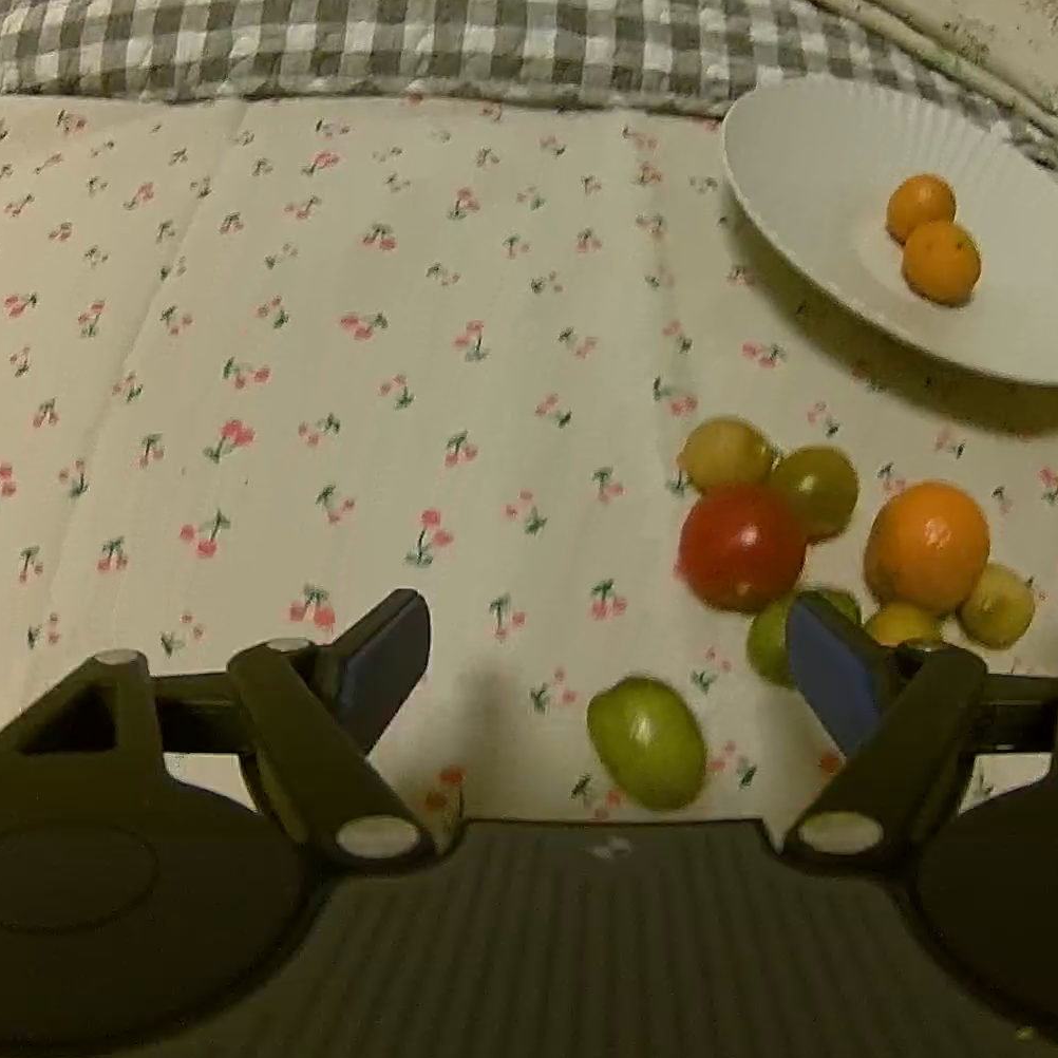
Input: If the orange at <926, 551> were nudged slightly to the left in the image, would the gap between it and the red tomato at <744, 542> in the photo shrink?
Output: yes
Input: If the column index for the orange at <926, 551> were accidentally copied from the red tomato at <744, 542>, would it be too large or too small, with columns numbered left to right?
Output: too small
Input: To set a cup down as far from the cherry-print cloth at <175, 384> as possible, which side of the image should it go on, left or right?
Output: right
